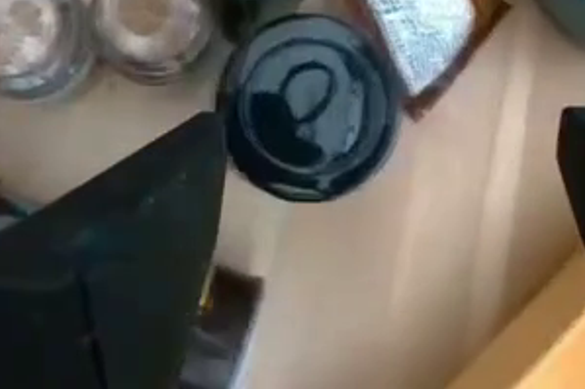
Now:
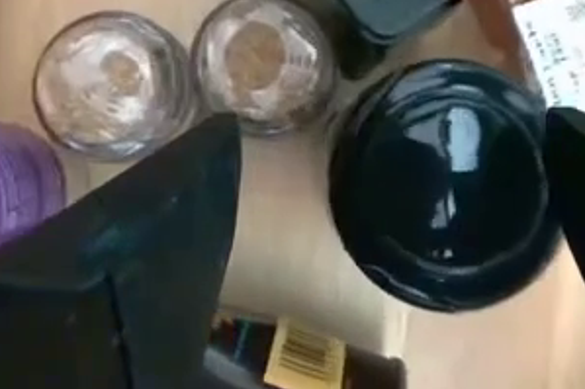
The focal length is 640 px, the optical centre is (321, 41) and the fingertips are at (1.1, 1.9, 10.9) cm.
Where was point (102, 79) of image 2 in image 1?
[10, 21]
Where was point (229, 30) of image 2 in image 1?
out of view
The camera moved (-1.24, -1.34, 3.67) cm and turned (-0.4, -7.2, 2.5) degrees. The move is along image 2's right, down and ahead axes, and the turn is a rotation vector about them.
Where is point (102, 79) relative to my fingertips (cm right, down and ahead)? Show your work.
Same point in image 1: (10, 21)
Lens distortion: small
Without the rotation = (10, 21) rotated by (0.4, 7.2, -2.5) degrees = (103, 29)
Shift in y = 29 - 79 = -50 px
Pixels from centre = 29 - 41 = -12 px
Depth = (focal length * move down - pixels from centre * move ahead) / shift = (640 * (-1.34) - (-12) * 3.67) / (-50) = (-857.6 - (-44.04)) / (-50) = -813.56 / (-50) = 16.3 cm
Right of the camera = (x - centre x) * depth / focal length = (102 - 321) * 16.3 / 640 = -5.6 cm
Down from the camera = (y - centre y) * depth / focal length = (79 - 41) * 16.3 / 640 = 1.0 cm
Offset = (right, down, depth) - fingertips = (-5.6, 1.0, 16.3) - (1.1, 1.9, 10.9) = (-6.7, -0.9, 5.4) cm
If I closed now, would that point be between the fingertips? no
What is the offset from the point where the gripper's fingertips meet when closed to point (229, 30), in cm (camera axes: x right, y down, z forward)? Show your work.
Same point in image 1: out of view, so can't triangulate
Depth ≈ 16.1 cm
Right of the camera = (x - centre x) * depth / focal length = (229 - 321) * 16.1 / 640 = -2.3 cm
Down from the camera = (y - centre y) * depth / focal length = (30 - 41) * 16.1 / 640 = -0.3 cm
Offset = (right, down, depth) - fingertips = (-2.3, -0.3, 16.1) - (1.1, 1.9, 10.9) = (-3.4, -2.2, 5.2) cm
If I closed now, would that point be between the fingertips? no
